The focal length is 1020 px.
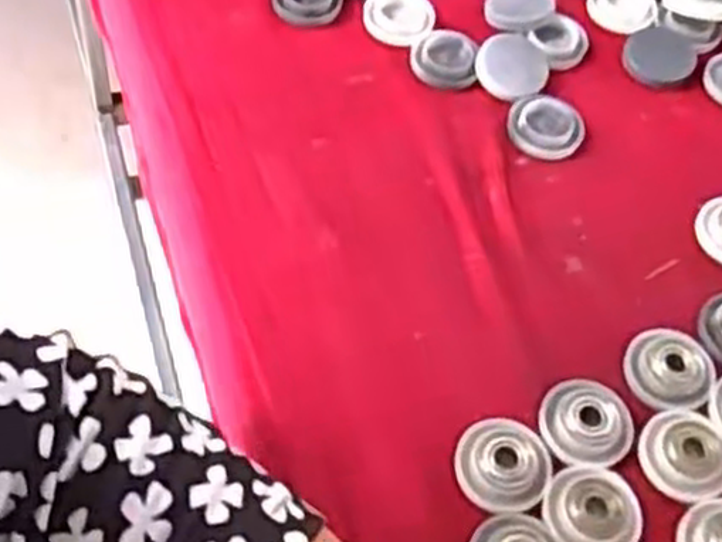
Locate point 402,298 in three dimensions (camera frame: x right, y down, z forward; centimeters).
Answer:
(1.6, 1.0, 40.7)

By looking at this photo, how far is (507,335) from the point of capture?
0.41 metres

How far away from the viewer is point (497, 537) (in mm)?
359

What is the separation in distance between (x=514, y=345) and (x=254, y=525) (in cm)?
15.6

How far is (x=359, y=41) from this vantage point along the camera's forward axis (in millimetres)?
490

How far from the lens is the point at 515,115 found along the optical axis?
0.47 m

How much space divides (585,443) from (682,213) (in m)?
0.13

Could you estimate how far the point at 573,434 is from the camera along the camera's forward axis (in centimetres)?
38.6

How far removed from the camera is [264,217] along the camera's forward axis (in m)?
0.42

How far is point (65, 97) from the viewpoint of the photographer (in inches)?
54.00

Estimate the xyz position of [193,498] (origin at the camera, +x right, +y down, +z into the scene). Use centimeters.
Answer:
(-4.7, 6.2, 28.5)

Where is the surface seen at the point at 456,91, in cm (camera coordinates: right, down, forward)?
(4.4, -8.5, 47.7)

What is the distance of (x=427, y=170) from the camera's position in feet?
1.48

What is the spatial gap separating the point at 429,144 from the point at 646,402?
0.14 metres

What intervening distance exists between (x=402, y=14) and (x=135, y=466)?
0.29 m

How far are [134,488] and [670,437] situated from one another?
8.12 inches

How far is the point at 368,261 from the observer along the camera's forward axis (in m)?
0.42
